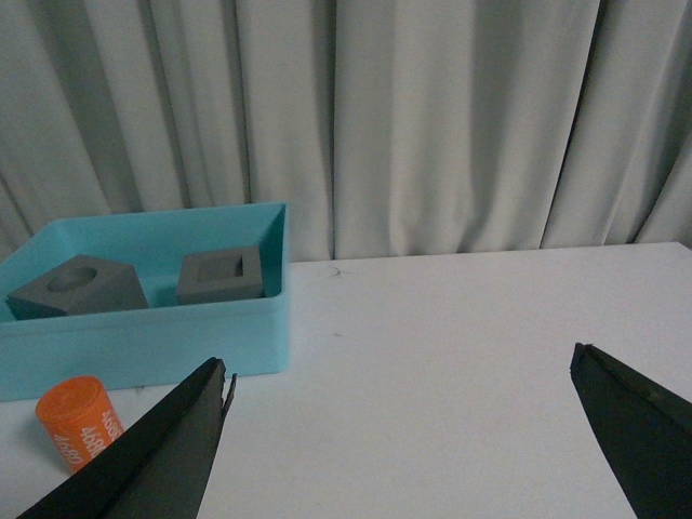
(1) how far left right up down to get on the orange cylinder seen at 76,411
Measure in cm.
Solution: 21.3 cm left; 18.8 cm down.
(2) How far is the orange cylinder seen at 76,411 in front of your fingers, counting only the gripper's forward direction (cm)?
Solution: 14.7 cm.
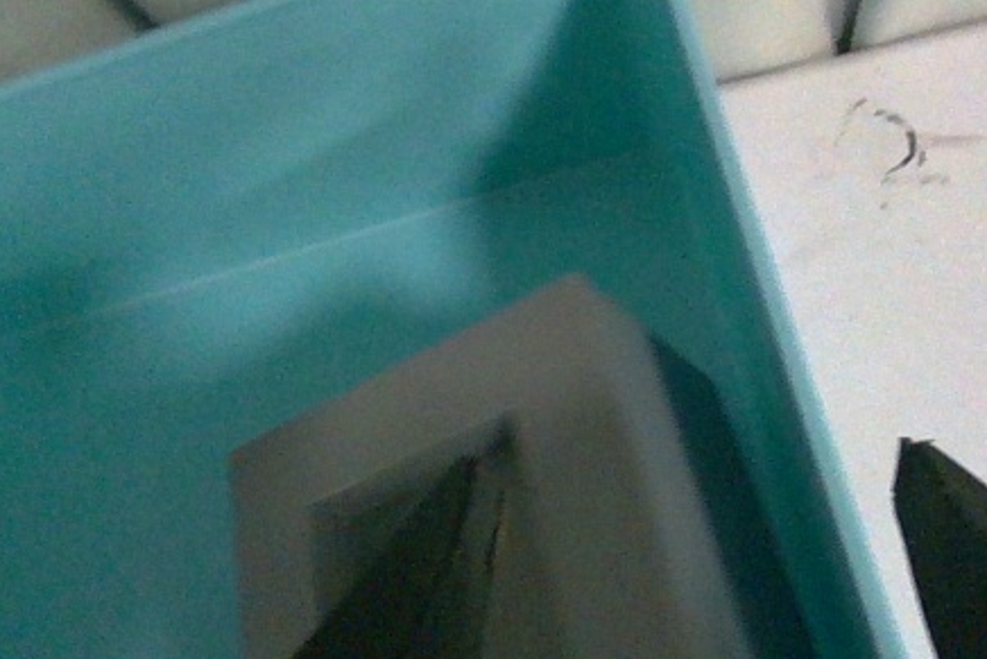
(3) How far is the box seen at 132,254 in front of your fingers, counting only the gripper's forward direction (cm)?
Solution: 18.8 cm.
